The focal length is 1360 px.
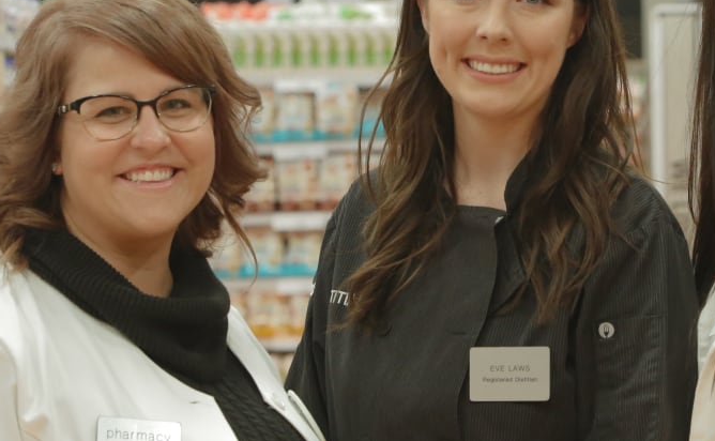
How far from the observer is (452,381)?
2042 millimetres

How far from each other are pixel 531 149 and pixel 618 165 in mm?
145

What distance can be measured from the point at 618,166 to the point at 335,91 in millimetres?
5347

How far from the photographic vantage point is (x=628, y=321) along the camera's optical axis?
6.52 feet

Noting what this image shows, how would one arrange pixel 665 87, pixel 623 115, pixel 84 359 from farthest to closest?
pixel 665 87, pixel 623 115, pixel 84 359

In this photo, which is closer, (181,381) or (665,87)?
(181,381)

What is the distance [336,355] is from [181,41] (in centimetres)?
60

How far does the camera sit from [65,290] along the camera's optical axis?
195 cm

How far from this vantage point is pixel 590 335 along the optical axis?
2012 millimetres

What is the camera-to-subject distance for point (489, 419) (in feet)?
6.62

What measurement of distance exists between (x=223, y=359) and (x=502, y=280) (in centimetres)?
45

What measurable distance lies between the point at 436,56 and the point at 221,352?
57 centimetres

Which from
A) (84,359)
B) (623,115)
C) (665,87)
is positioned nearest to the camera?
(84,359)

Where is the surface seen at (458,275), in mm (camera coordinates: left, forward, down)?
(-160, 2140, 87)

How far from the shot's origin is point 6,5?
629 cm

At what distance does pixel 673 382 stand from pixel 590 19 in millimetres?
598

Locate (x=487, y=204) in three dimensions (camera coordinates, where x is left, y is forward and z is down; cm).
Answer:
(-21, 223, -3)

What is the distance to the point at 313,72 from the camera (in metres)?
7.56

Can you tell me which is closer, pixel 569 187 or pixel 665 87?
pixel 569 187

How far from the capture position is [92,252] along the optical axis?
197cm

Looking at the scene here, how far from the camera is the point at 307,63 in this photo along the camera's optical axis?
24.8ft

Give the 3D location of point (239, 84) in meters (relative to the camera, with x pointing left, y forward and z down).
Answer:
(0.18, 2.12, -0.21)

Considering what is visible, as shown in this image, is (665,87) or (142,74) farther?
(665,87)
